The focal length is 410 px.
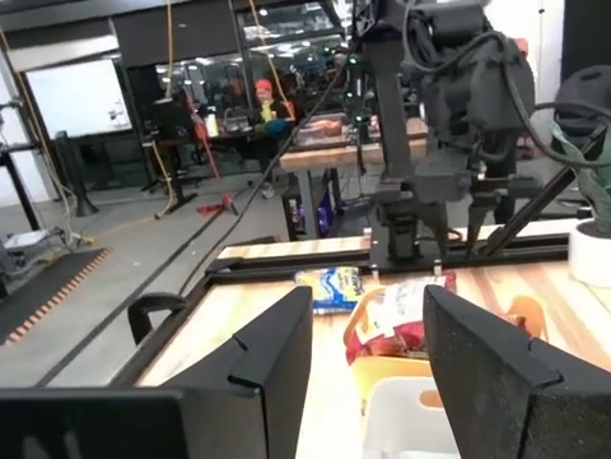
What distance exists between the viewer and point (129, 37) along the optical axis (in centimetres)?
471.8

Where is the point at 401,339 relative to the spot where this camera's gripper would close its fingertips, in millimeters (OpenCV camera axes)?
(78, 87, 288)

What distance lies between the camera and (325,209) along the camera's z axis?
300.5 centimetres

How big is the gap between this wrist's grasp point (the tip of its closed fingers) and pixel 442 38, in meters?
0.42

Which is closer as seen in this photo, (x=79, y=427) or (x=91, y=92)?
(x=79, y=427)

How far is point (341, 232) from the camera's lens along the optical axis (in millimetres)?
2833

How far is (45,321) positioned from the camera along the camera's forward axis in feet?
9.33

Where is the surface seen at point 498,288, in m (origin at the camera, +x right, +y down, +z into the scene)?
(0.309, 0.095, 0.640)

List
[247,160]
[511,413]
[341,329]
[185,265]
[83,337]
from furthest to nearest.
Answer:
[247,160] → [185,265] → [83,337] → [341,329] → [511,413]

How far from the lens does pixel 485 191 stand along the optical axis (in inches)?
17.39

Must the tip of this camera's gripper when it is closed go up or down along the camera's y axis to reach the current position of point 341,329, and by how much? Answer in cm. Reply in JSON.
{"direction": "down", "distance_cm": 12.9}

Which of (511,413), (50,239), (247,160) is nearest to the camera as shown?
(511,413)

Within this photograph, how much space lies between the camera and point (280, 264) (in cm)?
83.4

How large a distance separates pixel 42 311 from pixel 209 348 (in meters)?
2.97

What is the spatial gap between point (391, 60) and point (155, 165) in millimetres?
4887

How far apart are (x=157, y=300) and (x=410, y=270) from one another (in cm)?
44.0

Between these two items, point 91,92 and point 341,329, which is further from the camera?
point 91,92

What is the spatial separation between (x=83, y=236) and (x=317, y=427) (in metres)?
4.78

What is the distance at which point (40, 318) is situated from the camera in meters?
2.92

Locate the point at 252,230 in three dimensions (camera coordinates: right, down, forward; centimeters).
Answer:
(-47.1, 0.7, 375.5)

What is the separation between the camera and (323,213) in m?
2.95

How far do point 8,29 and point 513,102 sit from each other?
612.6cm

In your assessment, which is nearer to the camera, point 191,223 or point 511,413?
point 511,413

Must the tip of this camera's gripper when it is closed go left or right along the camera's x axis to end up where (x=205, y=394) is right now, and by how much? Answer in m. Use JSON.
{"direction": "left", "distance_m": 0.026}

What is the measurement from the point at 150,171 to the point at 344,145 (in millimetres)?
3692

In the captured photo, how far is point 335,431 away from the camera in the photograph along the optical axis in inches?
17.04

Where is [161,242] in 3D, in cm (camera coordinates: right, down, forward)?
(-137.9, 12.9, 402.5)
